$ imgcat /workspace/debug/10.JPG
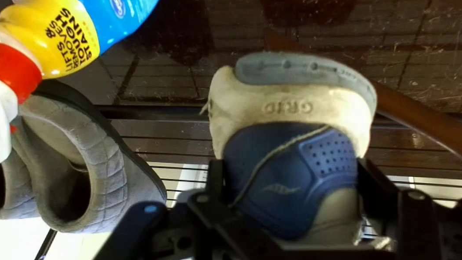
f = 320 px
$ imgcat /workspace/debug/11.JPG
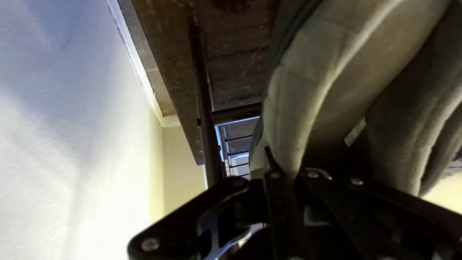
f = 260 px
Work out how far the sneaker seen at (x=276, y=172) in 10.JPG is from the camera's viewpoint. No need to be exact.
The depth is 13 cm.
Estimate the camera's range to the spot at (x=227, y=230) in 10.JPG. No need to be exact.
9 cm.
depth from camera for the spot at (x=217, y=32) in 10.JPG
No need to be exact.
The depth is 40 cm.
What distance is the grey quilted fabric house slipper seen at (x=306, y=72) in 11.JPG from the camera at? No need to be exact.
That's 10 cm.
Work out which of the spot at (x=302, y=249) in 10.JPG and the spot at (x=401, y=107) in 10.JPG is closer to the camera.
The closer one is the spot at (x=302, y=249) in 10.JPG.
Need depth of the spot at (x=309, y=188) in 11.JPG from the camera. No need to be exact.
It's roughly 12 cm from the lens.
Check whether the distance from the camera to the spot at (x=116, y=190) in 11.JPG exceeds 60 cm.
Yes
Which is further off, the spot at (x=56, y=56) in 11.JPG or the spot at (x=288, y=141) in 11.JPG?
The spot at (x=56, y=56) in 11.JPG, it's more distant.
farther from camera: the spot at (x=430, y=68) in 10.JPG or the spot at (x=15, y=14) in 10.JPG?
That would be the spot at (x=430, y=68) in 10.JPG.
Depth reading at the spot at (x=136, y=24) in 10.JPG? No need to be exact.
It's 27 cm away.
